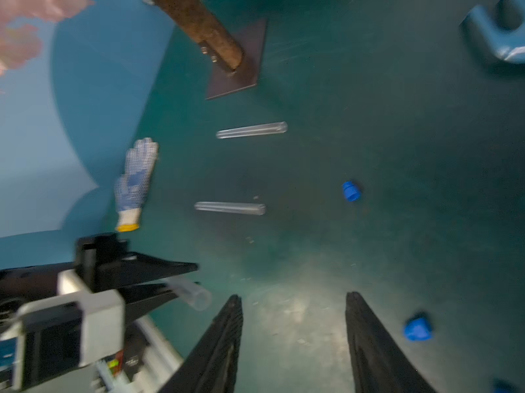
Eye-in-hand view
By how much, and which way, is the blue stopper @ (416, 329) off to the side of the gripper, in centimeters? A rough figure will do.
Right: 12 cm
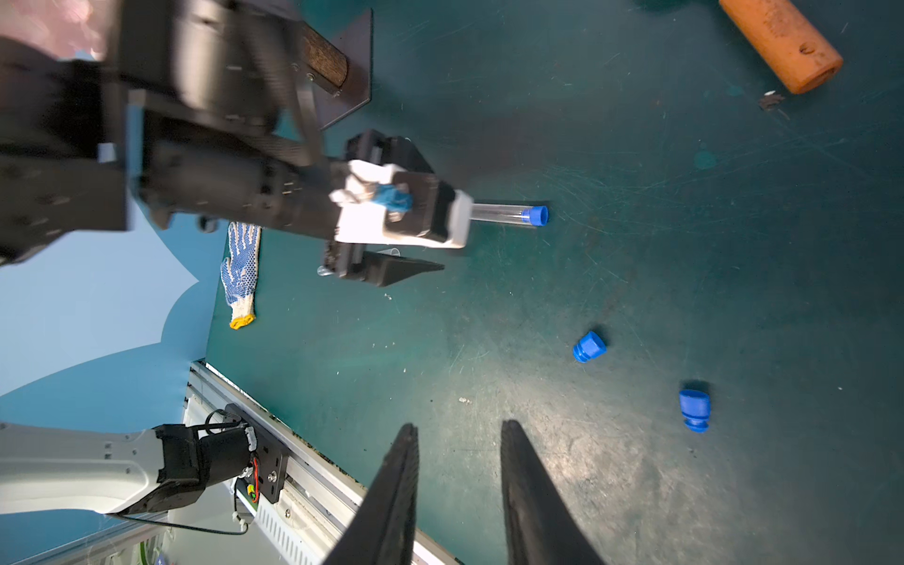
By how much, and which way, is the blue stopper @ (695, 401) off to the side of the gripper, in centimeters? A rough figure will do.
Right: 15 cm
